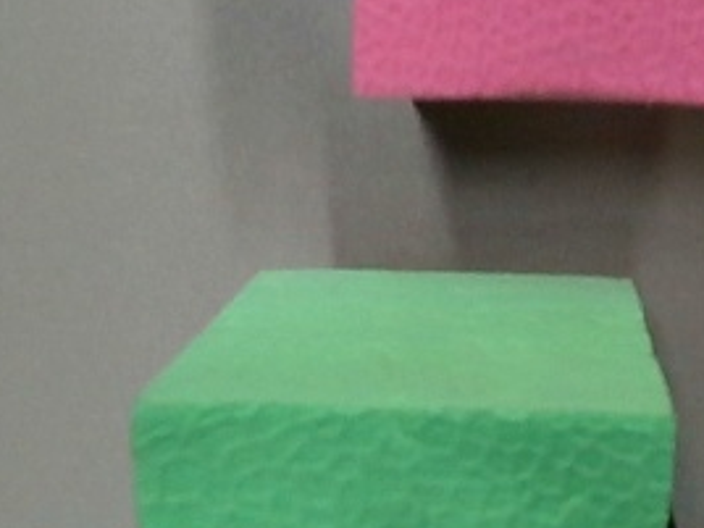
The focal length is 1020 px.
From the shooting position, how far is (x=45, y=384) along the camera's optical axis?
230 millimetres

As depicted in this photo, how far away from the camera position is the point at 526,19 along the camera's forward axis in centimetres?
14.3

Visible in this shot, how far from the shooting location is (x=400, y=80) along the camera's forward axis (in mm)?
149

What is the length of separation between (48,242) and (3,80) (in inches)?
1.39

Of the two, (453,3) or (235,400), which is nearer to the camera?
(235,400)

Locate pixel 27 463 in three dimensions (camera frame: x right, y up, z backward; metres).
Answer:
(-0.068, -0.042, -0.234)

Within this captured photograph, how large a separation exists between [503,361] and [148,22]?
0.410ft

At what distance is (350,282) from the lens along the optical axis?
0.159 m

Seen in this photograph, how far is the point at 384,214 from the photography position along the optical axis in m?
0.210

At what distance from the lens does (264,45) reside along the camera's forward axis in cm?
20.9

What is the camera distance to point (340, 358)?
0.124 metres

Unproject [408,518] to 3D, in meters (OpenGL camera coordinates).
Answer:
(0.006, -0.027, -0.112)

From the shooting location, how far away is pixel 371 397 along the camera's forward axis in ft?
0.365

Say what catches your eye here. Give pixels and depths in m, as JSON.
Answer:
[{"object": "green block", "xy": [403, 526], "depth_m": 0.112}]

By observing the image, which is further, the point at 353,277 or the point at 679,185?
the point at 679,185

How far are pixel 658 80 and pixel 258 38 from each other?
0.311 feet

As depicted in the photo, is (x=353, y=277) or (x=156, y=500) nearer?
(x=156, y=500)

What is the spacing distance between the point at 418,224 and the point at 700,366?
0.210 ft
